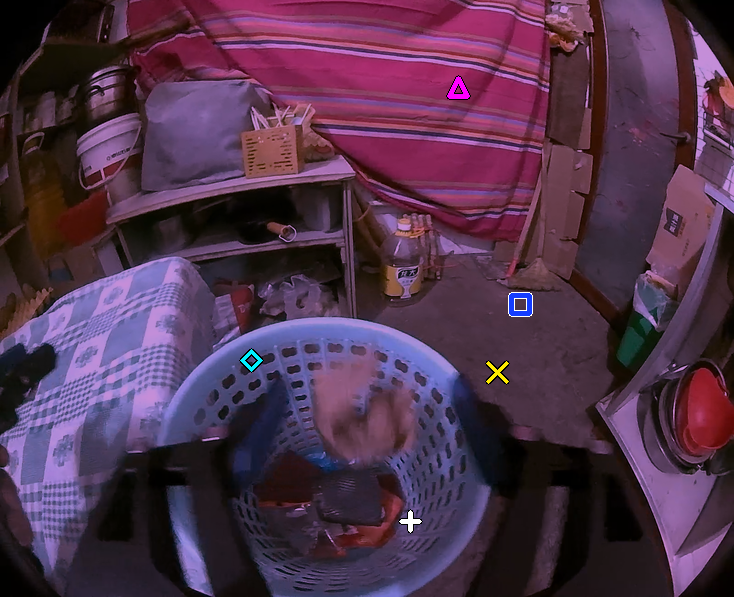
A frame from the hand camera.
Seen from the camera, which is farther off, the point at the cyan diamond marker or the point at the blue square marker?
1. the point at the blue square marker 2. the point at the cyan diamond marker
1. the point at the blue square marker
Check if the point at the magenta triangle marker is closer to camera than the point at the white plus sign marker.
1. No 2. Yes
1. No
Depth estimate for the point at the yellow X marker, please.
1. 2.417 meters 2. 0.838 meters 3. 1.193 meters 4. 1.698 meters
2. 0.838 meters
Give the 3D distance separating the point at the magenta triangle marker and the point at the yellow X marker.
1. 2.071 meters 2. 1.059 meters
2. 1.059 meters
